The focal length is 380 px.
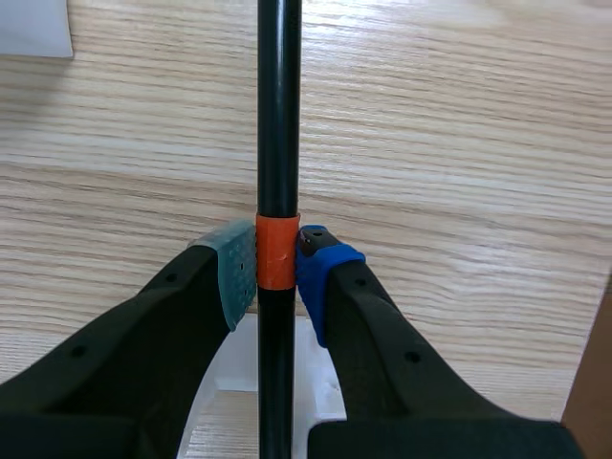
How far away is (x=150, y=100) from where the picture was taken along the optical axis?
0.509 feet

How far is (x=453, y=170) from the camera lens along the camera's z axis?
0.172 m

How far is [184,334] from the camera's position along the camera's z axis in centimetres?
8.2

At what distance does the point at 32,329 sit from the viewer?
179mm

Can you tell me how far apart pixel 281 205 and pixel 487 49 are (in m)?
0.122

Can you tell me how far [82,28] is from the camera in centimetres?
14.6

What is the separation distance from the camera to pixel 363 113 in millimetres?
162

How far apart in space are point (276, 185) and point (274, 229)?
0.012 m

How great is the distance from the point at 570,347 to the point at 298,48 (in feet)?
0.697

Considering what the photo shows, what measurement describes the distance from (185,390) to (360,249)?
4.40 inches

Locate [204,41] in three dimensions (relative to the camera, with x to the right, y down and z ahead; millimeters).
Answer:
(-44, -75, 150)

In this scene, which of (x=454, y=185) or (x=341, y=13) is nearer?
(x=341, y=13)

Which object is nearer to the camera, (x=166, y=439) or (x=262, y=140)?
(x=166, y=439)

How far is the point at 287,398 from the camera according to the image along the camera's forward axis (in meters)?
0.120

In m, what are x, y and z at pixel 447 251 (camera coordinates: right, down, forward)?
(0.066, 0.012, 0.183)

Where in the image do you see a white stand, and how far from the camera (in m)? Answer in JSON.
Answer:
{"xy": [239, 361], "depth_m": 0.180}

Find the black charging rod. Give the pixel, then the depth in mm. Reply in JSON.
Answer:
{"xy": [278, 115], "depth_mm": 97}

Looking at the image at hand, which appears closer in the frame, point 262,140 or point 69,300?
point 262,140

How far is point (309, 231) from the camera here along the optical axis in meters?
0.110
